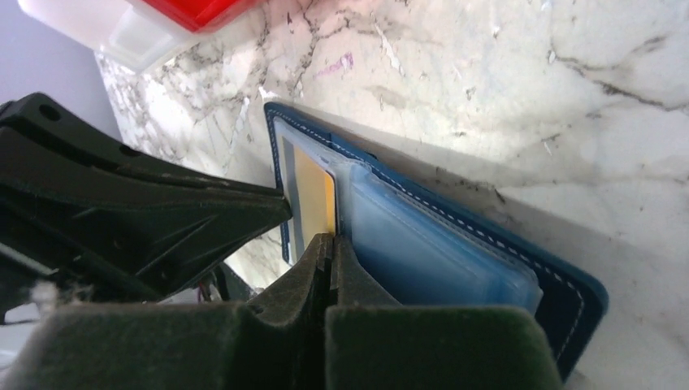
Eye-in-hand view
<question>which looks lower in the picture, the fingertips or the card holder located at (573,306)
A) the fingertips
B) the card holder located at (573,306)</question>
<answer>B)</answer>
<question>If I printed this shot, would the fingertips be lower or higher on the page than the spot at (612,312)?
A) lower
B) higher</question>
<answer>B)</answer>
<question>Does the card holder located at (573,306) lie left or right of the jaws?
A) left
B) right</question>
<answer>B)</answer>
